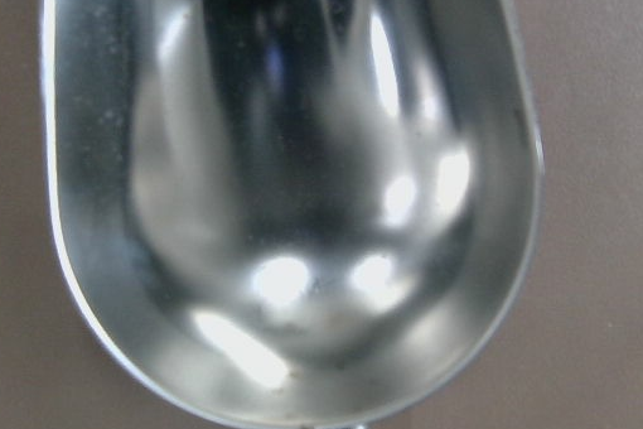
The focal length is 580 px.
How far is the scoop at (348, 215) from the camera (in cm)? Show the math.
Physical size ~ 12.4 cm
Edges: (52, 215), (536, 215)
Size in the image = 536 - 52 = 484 px
Distance = focal length * physical size / size in the image = 580 * 12.4 / 484 = 14.9 cm
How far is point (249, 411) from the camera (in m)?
0.141
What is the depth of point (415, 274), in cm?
15.1
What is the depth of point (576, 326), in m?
0.175
